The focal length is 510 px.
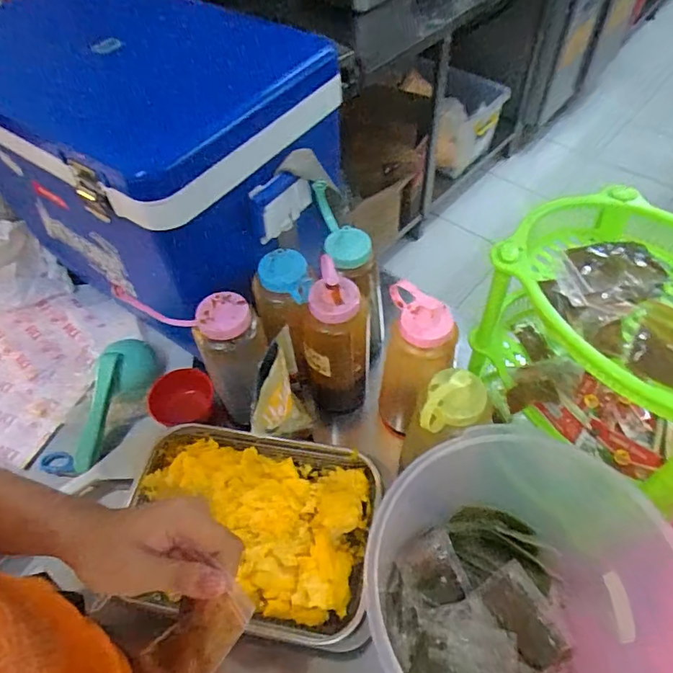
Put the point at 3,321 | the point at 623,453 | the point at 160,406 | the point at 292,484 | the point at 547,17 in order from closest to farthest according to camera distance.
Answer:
1. the point at 623,453
2. the point at 292,484
3. the point at 160,406
4. the point at 3,321
5. the point at 547,17

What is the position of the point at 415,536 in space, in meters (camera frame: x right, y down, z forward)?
(0.087, 0.221, 0.560)

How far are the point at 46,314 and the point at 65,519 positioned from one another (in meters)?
0.64

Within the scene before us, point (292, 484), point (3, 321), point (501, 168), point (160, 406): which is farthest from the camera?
point (501, 168)

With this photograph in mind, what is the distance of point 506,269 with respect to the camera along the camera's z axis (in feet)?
1.55

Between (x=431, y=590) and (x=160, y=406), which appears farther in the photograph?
(x=160, y=406)

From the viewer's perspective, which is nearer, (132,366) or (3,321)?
(132,366)

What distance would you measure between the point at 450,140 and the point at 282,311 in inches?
71.06

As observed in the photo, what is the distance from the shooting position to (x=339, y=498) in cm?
61.1

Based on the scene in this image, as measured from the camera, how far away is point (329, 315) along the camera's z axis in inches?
22.34

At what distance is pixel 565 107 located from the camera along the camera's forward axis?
89.60 inches

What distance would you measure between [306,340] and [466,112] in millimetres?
1797

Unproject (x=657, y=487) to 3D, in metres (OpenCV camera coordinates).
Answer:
(0.283, 0.133, 0.445)

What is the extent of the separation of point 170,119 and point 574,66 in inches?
89.91

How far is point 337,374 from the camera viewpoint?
2.124 ft

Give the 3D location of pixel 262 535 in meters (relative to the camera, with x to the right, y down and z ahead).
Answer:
(-0.082, 0.222, 0.564)

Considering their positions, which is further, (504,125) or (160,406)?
(504,125)

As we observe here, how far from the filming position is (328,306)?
56.5cm

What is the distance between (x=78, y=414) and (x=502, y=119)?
1942 mm

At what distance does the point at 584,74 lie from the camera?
7.523 ft

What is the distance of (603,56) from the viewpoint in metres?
2.37

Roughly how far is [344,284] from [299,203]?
0.425 feet

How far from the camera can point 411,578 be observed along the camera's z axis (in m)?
0.56
